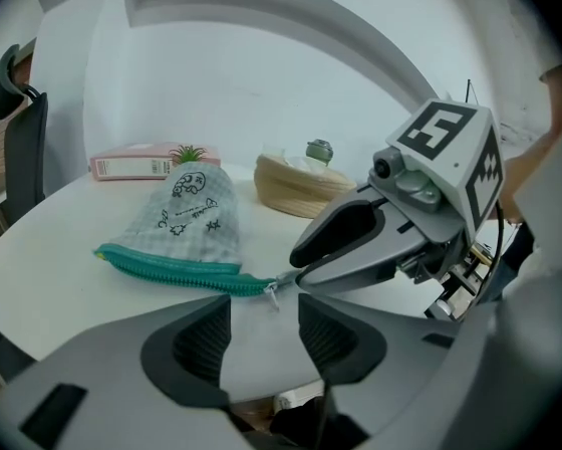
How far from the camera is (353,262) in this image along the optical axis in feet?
0.330

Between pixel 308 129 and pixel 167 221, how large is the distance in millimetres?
683

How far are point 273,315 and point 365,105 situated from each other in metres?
0.943

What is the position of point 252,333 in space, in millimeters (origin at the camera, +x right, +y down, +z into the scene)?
(-20, 83, 100)

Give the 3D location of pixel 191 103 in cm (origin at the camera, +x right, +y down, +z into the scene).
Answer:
(-32.9, -46.2, 41.6)

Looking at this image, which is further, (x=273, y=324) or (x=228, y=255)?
(x=228, y=255)

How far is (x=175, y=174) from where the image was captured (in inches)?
6.78

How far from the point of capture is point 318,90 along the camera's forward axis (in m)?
0.519

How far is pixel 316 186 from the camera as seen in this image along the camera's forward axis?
255mm

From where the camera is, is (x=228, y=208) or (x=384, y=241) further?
(x=228, y=208)

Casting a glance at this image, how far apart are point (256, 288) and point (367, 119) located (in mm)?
933

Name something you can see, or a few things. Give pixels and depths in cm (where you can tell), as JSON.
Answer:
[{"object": "zipper", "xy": [181, 276], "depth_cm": 10.4}, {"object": "black chair", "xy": [20, 136]}]

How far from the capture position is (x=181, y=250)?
11.0 centimetres

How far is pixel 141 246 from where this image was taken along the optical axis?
0.099 m

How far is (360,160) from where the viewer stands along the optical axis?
30.67 inches

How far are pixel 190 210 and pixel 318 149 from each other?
420 mm

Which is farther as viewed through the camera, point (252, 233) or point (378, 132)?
point (378, 132)

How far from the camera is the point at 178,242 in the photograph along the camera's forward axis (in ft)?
0.371
